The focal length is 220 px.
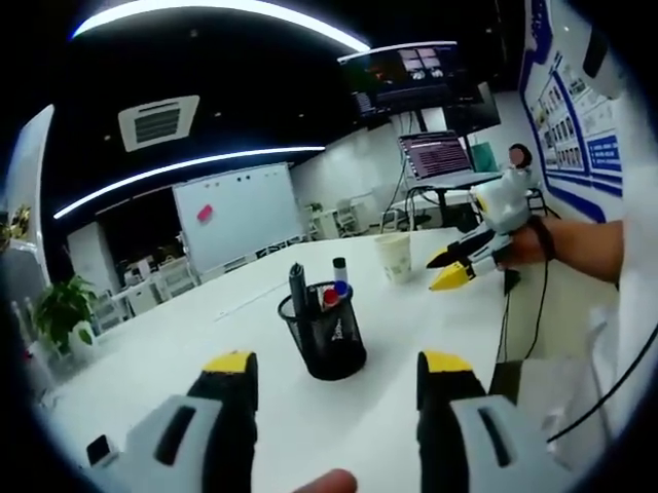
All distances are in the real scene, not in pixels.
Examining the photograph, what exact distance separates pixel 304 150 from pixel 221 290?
5.590 m

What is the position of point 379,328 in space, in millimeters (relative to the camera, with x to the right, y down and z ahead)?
(64, 117, 305)

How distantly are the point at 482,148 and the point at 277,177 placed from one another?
156.9 cm

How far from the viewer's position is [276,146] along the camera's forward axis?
179.08 inches

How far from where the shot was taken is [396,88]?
0.715 meters

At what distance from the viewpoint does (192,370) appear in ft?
0.923

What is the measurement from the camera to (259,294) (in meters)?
0.611

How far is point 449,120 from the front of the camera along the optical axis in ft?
4.621

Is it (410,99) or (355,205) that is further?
(355,205)

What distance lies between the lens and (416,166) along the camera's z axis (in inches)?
32.11

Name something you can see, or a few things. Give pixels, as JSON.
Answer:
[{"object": "stand", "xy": [441, 201]}, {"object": "white table", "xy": [257, 411]}, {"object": "black mesh pen holder", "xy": [329, 334]}]

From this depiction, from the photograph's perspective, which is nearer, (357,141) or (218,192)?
(218,192)

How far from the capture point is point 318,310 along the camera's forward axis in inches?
8.10

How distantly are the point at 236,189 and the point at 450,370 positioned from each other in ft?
4.976

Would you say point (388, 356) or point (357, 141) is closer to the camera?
point (388, 356)

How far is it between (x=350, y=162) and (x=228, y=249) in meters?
4.720

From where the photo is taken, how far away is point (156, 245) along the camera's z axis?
4.078m

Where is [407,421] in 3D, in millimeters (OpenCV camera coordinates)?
(64, 155, 142)
